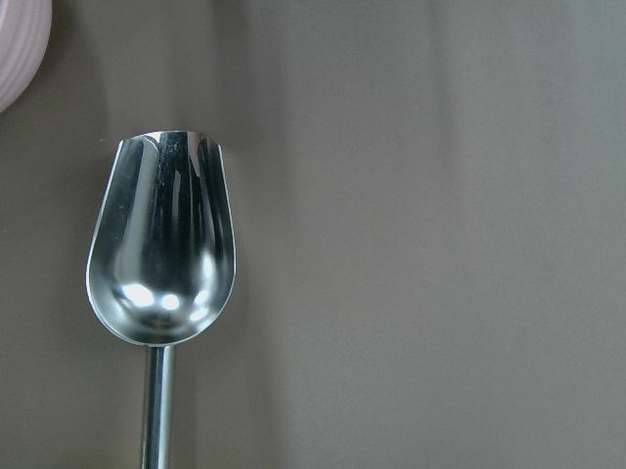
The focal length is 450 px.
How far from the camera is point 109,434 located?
0.341 meters

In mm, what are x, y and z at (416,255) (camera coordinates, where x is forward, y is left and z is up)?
(328, -74, -16)

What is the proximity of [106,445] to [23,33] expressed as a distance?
28.8 centimetres

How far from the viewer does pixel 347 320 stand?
13.10 inches

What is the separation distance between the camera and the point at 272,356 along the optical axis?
13.22 inches

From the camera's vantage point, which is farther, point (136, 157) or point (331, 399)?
point (331, 399)

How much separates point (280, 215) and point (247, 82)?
0.321ft

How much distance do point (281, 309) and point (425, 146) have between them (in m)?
0.158

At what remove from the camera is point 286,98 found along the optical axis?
1.062 feet

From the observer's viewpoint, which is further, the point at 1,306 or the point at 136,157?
the point at 1,306

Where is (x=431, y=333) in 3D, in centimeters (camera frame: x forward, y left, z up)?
(33.2, -8.6, -7.4)

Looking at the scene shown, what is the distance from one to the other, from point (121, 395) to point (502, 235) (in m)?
0.305

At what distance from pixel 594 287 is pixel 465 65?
0.185 meters

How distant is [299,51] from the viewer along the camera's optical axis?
321mm

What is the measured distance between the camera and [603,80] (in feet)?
1.042

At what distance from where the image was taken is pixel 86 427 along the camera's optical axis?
34.1 centimetres

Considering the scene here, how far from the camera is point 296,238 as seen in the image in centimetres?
33.0

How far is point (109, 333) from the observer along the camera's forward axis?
33.7cm

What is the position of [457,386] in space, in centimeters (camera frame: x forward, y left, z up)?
(33.4, -10.6, -11.3)

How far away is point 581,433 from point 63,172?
428mm
